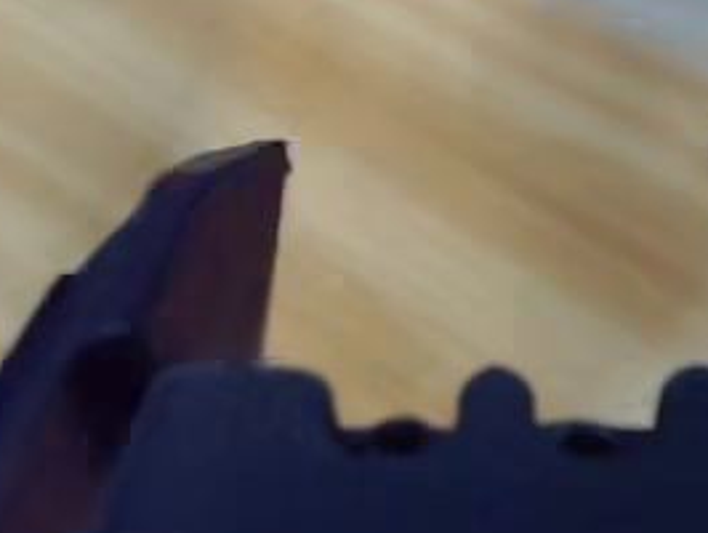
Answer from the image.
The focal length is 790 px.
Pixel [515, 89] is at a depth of 40.3 centimeters.
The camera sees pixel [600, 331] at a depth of 39.5 centimeters.
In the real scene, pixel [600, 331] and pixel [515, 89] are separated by 13.4 centimeters, point to point.
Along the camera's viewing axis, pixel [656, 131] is 37.3 centimeters out.
